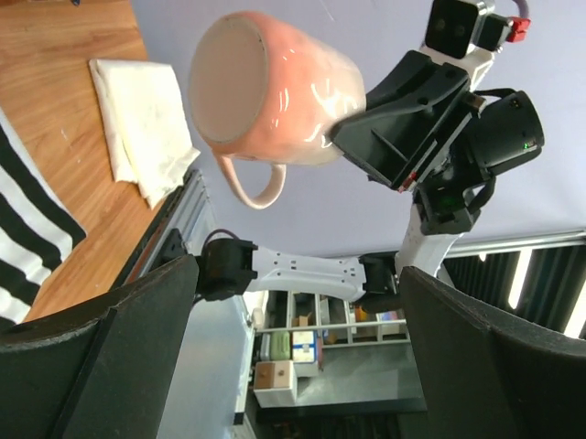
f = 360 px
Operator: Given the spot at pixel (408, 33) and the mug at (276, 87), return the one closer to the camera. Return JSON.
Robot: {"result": "mug at (276, 87)"}
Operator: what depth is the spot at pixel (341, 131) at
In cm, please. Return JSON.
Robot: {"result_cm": 22.6}
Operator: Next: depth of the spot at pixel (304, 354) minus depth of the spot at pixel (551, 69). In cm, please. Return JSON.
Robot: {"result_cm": 331.5}
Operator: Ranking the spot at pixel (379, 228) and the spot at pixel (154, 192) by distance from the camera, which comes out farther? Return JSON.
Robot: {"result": "spot at pixel (379, 228)"}
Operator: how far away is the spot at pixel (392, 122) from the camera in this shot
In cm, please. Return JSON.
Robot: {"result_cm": 25.5}
